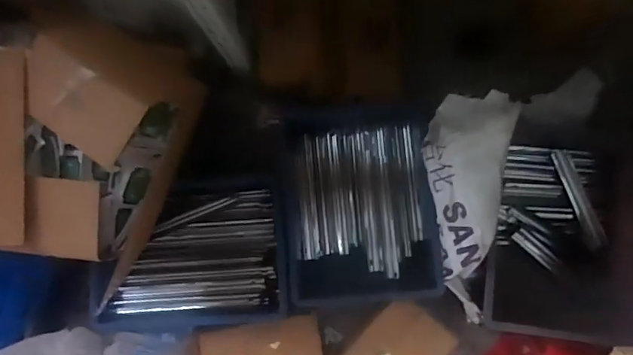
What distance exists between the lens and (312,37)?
3.342ft

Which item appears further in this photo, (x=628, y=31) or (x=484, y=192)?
(x=628, y=31)

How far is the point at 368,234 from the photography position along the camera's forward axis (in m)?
1.023

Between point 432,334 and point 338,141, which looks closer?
point 432,334

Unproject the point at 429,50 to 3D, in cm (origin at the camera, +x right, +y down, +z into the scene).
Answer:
(26.2, -29.7, 107.5)

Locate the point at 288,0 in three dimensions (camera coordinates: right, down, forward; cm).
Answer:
(-5.9, -38.1, 99.1)

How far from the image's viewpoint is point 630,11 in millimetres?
1076

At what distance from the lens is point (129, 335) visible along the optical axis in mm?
949

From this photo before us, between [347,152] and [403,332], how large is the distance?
404 mm

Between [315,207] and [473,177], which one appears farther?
[315,207]

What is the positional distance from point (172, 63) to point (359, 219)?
53.7 centimetres

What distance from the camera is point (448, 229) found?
33.18 inches

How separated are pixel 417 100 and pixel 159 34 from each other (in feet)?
1.958

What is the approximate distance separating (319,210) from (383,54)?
1.282 ft

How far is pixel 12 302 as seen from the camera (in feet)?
3.202

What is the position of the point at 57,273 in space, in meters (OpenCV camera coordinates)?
(-0.547, 0.203, 0.977)

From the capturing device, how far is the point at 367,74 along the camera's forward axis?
1066 mm

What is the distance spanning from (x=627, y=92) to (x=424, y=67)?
527 millimetres

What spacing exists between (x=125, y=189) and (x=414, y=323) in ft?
1.996

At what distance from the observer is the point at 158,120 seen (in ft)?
2.875

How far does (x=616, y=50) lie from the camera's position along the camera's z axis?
1.120 metres
